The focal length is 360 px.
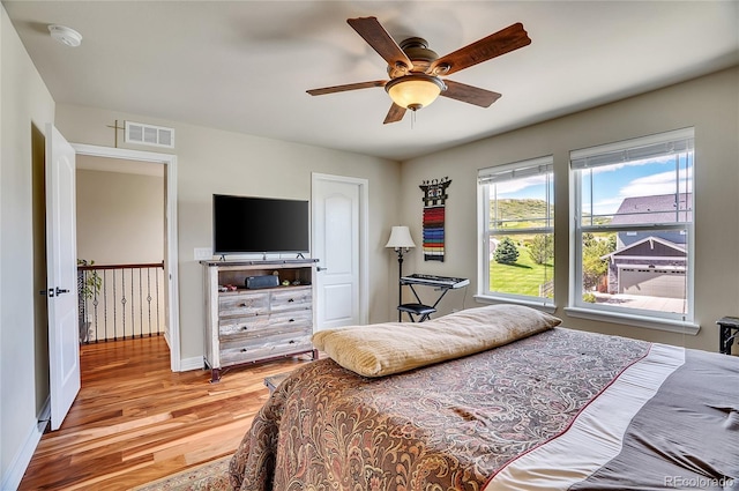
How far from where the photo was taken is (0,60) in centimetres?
173

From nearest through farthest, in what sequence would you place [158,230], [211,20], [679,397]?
[679,397]
[211,20]
[158,230]

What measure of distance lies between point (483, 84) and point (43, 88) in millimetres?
3157

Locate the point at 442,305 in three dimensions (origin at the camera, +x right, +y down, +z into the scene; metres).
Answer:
(0.90, 0.74, 4.40)

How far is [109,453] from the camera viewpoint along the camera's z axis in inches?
83.4

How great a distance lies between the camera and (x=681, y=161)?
8.75 feet

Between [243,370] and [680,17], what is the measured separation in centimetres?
408

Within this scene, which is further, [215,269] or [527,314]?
[215,269]

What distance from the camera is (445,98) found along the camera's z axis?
287cm

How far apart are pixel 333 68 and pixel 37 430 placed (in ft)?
9.75

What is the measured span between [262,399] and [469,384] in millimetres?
2153

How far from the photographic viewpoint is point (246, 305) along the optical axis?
3396mm

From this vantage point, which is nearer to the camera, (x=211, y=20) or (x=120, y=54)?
(x=211, y=20)

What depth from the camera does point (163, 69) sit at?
7.83ft

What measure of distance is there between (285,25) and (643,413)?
2231 millimetres

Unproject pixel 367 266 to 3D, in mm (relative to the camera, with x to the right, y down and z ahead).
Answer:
(-23, 277, 4762)

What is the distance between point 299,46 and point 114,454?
8.63 feet

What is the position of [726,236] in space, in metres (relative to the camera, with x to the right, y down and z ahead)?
(2.39, -0.06, 2.39)

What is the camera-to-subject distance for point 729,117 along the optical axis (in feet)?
7.81

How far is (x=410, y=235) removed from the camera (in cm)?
483

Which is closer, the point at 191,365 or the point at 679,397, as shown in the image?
the point at 679,397

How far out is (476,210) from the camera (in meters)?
4.08

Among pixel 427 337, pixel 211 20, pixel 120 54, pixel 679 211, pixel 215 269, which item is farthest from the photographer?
pixel 215 269
